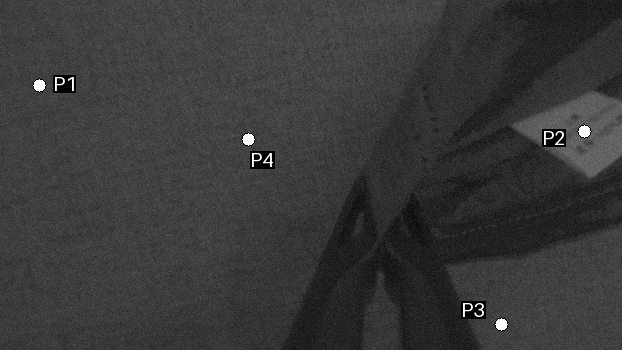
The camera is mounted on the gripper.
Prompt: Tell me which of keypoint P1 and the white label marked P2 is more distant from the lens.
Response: Keypoint P1, I'd say.

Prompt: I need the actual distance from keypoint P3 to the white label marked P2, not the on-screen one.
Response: Roughly 6.8 cm in a straight line.

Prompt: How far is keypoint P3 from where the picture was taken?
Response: About 12.2 cm from the camera.

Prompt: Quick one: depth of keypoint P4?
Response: Keypoint P4 sits about 11.8 cm away.

